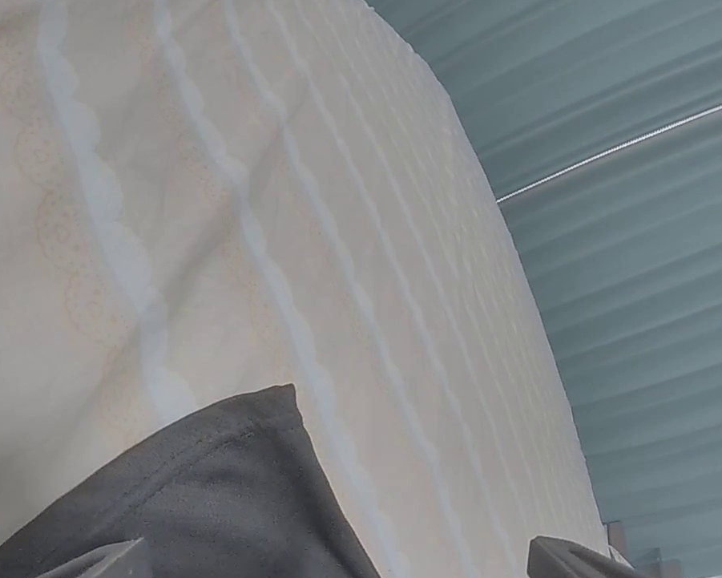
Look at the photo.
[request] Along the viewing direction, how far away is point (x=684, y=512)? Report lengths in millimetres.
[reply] Estimated at 1180 millimetres.
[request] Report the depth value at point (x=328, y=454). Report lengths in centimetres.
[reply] Maybe 18.4 centimetres.
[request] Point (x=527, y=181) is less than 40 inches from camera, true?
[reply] No.
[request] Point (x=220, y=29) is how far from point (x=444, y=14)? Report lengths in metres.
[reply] Around 1.473 metres.
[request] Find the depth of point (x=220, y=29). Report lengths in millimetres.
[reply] It's about 251 millimetres away.
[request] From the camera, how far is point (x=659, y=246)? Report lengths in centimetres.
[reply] It's 118.4 centimetres away.
